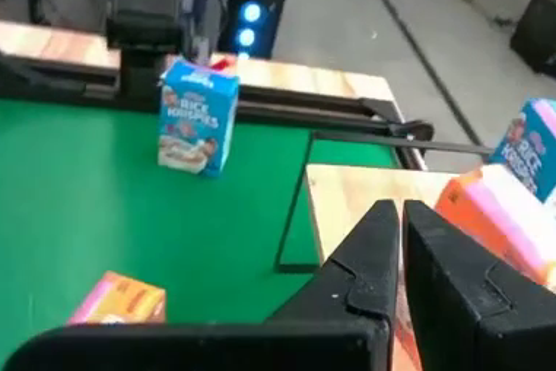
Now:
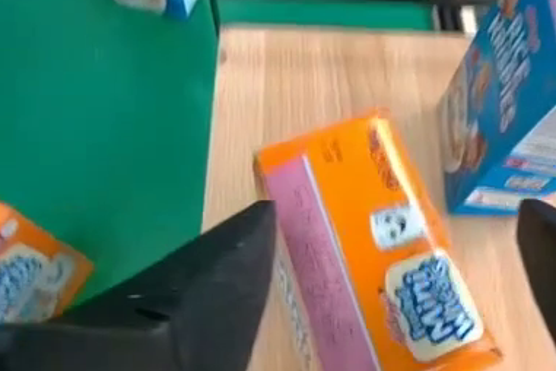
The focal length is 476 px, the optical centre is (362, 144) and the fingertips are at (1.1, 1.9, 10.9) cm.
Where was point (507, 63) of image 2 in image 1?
[522, 166]
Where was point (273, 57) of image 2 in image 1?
[345, 182]
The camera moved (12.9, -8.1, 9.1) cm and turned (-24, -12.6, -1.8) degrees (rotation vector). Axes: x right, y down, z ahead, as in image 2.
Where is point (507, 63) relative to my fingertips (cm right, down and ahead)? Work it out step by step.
Match in image 1: (522, 166)
Lens distortion: small
Corrected for the turn = (522, 166) rotated by (24, 12.6, 1.8) degrees = (672, -44)
Parallax in x = 672 - 507 = 165 px
Pixels from centre = 672 - 362 = 310 px
Depth = (focal length * move right - pixels from centre * move ahead) / parallax = (476 * 12.9 - 310 * 9.1) / 165 = (6140.4 - 2821) / 165 = 3319.4 / 165 = 20.1 cm
Right of the camera = (x - centre x) * depth / focal length = (507 - 362) * 20.1 / 476 = 6.1 cm
Down from the camera = (y - centre y) * depth / focal length = (63 - 144) * 20.1 / 476 = -3.4 cm
Offset = (right, down, depth) - fingertips = (6.1, -3.4, 20.1) - (1.1, 1.9, 10.9) = (5.0, -5.3, 9.2) cm
Would the fingertips close on that exact spot? no
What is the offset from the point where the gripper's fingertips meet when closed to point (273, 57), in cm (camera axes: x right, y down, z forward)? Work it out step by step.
Match in image 1: (345, 182)
Lens distortion: small
Corrected for the turn = (345, 182) rotated by (24, 12.6, 1.8) degrees = (456, -25)
Parallax in x = 456 - 273 = 183 px
Pixels from centre = 456 - 362 = 94 px
Depth = (focal length * move right - pixels from centre * move ahead) / parallax = (476 * 12.9 - 94 * 9.1) / 183 = (6140.4 - 855.4) / 183 = 5285 / 183 = 28.9 cm
Right of the camera = (x - centre x) * depth / focal length = (273 - 362) * 28.9 / 476 = -5.4 cm
Down from the camera = (y - centre y) * depth / focal length = (57 - 144) * 28.9 / 476 = -5.3 cm
Offset = (right, down, depth) - fingertips = (-5.4, -5.3, 28.9) - (1.1, 1.9, 10.9) = (-6.5, -7.2, 18.0) cm
Would the fingertips close on that exact spot? no
